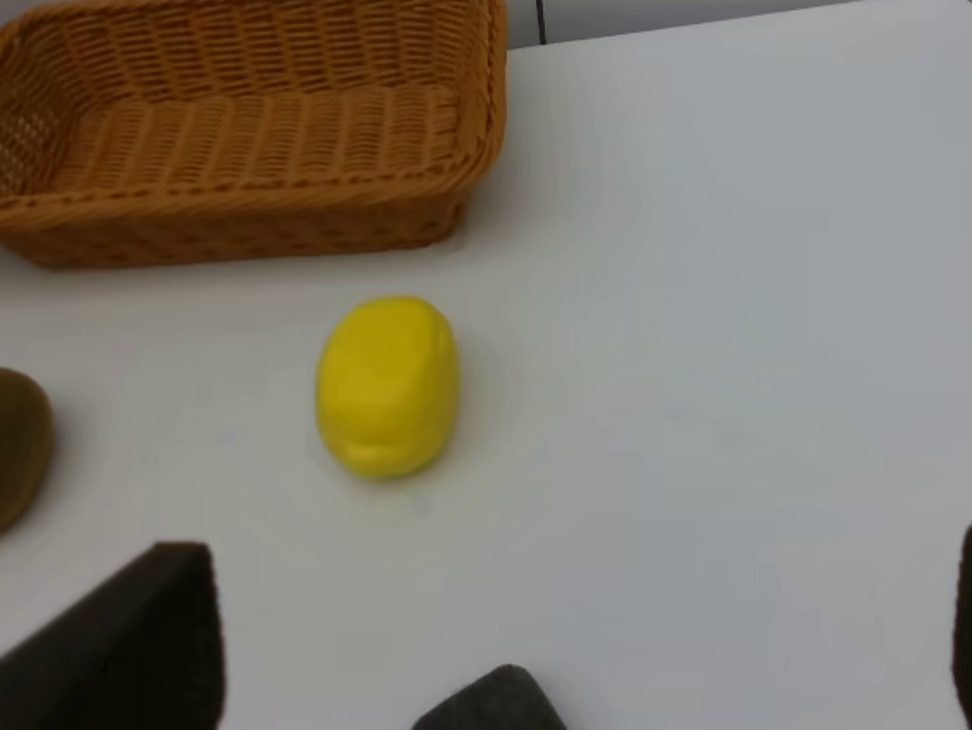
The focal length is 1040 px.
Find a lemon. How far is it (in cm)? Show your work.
Pixel: (390, 386)
Edge pixels: (387, 296), (387, 478)
Apparent span = 478 - 296 = 182 px
True span ~ 7.9 cm
Depth = focal length * true span / apparent span = 1040 * 7.9 / 182 = 45.1 cm
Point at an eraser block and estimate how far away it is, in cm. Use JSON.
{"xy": [493, 701], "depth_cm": 36.9}
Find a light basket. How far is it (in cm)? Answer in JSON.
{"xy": [262, 218], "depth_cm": 51.5}
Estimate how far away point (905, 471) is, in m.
0.44
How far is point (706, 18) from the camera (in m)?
0.70
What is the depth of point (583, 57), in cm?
66.3
